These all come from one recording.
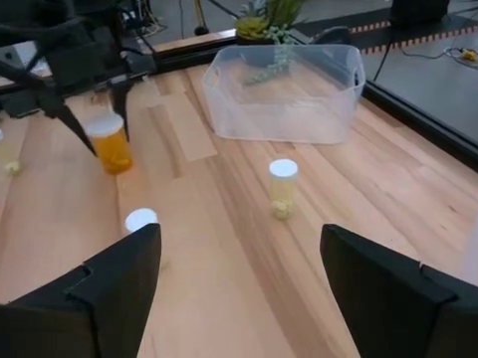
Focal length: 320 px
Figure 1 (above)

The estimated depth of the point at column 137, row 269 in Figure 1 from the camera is 7.9 cm.
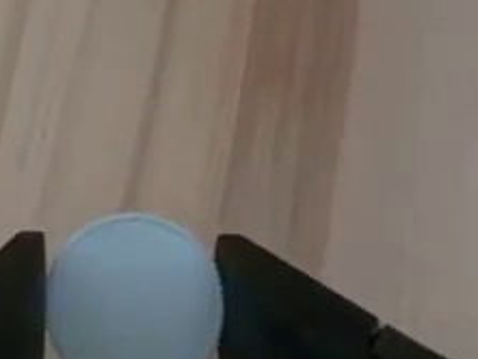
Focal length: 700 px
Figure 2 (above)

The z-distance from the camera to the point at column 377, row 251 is 19.0 cm.
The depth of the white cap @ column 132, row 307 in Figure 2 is 10.4 cm.
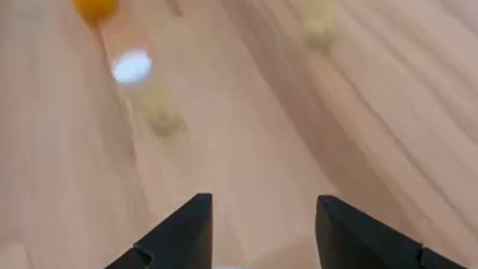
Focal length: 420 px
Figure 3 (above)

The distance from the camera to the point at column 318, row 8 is 29.5 cm.
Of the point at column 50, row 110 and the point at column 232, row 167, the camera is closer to the point at column 232, row 167.
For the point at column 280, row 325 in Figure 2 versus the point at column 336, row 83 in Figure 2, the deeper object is the point at column 336, row 83 in Figure 2.
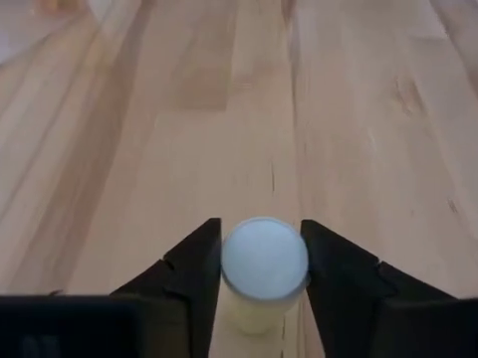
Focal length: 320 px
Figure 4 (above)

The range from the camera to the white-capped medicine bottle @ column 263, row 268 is 9.2 cm.
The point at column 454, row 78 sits 25.3 cm from the camera.
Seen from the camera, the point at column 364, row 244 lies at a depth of 16.9 cm.
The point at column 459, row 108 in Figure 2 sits 20.3 cm from the camera.
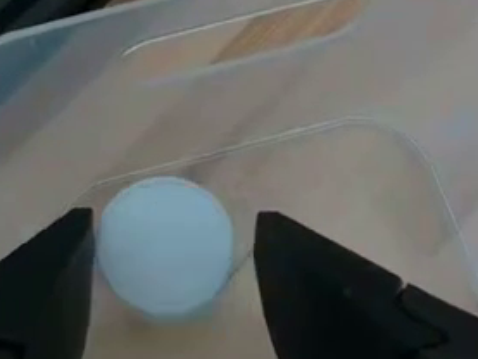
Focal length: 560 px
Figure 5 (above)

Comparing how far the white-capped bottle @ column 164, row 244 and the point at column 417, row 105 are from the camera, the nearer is the white-capped bottle @ column 164, row 244.
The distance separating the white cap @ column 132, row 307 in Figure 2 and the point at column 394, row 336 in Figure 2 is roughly 4.0 cm.
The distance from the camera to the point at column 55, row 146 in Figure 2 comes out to 18.1 cm.
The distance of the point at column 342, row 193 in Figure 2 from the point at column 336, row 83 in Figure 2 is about 3.0 cm.
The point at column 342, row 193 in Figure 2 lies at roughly 19.2 cm from the camera.
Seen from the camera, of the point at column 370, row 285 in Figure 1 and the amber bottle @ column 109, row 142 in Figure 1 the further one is the amber bottle @ column 109, row 142 in Figure 1.
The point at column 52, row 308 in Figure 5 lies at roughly 7.1 cm from the camera.
